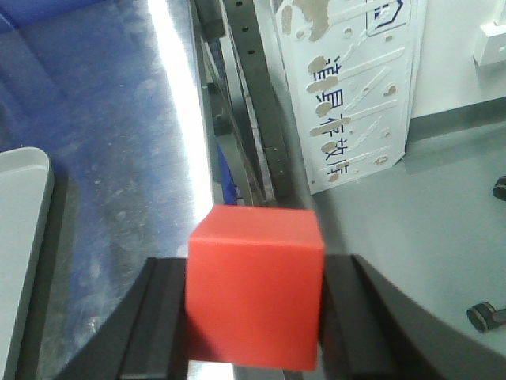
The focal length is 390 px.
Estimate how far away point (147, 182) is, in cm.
31.7
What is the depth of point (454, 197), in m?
1.112
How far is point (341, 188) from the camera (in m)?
1.233
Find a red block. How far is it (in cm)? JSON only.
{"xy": [255, 269], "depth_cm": 9.1}
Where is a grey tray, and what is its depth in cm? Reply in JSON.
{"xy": [25, 166], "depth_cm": 35.2}
